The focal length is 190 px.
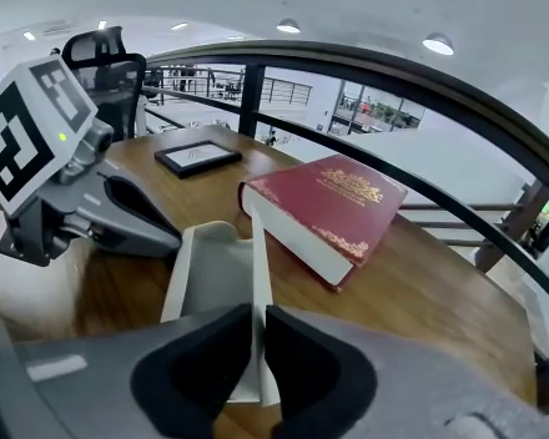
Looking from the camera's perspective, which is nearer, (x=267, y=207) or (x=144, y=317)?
(x=144, y=317)

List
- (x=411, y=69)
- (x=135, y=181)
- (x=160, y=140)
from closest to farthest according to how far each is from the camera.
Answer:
(x=135, y=181) → (x=411, y=69) → (x=160, y=140)

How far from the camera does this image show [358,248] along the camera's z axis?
172 millimetres

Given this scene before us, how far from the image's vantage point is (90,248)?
0.156 meters

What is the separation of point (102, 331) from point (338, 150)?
1.759ft

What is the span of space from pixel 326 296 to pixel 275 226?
3.80 inches

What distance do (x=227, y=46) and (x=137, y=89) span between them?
1.535 feet

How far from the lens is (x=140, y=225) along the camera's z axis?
0.441 ft

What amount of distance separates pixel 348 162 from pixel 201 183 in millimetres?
288

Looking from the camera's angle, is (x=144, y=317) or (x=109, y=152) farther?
(x=109, y=152)

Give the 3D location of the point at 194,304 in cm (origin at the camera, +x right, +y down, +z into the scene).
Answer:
(-6.9, 7.5, 14.7)

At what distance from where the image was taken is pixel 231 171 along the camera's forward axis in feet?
1.140

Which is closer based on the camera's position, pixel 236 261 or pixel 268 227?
pixel 236 261

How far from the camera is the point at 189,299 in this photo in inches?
5.87

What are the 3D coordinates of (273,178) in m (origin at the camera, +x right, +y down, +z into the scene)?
(-0.001, -0.056, 0.255)

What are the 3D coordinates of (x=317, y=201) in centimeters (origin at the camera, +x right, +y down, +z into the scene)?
(5.3, -2.2, 23.1)

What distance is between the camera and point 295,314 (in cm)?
9.2

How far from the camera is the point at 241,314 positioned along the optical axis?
9.3cm

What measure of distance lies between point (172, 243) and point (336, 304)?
0.172 meters

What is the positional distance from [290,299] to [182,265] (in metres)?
0.108

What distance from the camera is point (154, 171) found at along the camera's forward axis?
298 mm

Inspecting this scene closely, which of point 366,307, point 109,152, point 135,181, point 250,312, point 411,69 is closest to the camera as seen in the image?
point 250,312

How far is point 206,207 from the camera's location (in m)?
0.254
